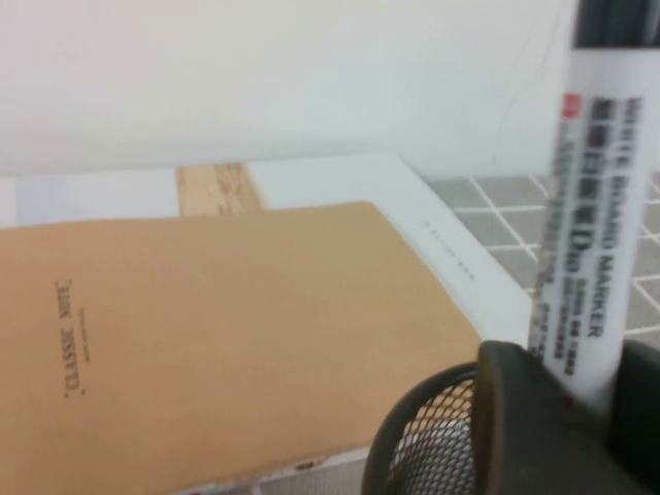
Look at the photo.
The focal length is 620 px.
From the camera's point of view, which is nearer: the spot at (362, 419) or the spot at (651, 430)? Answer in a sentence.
It looks like the spot at (651, 430) is nearer.
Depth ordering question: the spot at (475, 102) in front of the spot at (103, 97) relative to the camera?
Nope
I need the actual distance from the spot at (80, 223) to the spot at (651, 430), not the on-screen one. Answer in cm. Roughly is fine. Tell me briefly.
About 29 centimeters apart.
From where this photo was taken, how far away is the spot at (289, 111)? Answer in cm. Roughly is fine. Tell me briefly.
Somewhere near 37 centimeters.
